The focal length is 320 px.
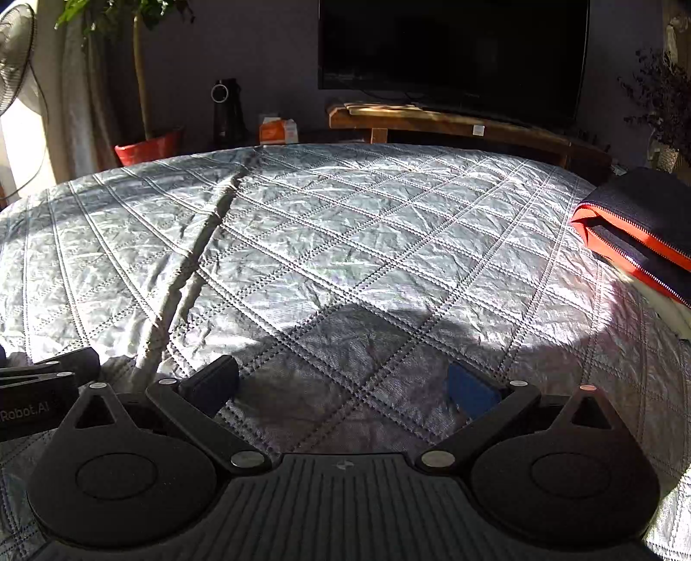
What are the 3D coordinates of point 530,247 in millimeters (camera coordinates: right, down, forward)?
(164, -37, 251)

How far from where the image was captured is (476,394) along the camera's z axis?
0.108 meters

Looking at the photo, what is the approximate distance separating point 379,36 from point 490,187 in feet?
2.574

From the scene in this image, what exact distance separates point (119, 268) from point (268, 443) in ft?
0.651

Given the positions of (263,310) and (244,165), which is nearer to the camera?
(263,310)

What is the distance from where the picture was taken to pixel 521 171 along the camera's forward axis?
1.401ft

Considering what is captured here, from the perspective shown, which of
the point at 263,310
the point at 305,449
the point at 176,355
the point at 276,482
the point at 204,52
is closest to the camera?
the point at 276,482

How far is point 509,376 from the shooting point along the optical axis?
150 mm

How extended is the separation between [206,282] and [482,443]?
7.68 inches

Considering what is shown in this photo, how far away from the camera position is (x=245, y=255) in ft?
0.753

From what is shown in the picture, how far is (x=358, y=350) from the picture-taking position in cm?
16.5

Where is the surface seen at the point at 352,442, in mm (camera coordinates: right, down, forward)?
(3, 64, 125)

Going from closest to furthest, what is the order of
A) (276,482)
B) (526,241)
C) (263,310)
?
(276,482)
(263,310)
(526,241)

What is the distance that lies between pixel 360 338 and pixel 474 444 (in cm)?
11.2

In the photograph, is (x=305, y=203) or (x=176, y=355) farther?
(x=305, y=203)

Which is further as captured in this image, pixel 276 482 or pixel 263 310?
pixel 263 310

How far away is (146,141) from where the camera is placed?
78.6 cm

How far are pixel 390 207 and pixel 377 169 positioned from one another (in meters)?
0.112

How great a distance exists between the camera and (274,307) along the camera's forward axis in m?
0.189

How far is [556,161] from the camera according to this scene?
3.123ft

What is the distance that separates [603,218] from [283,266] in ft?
0.855

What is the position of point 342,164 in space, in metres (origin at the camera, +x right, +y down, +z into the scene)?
(-0.003, -0.161, 0.391)

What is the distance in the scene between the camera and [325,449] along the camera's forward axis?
12.2cm
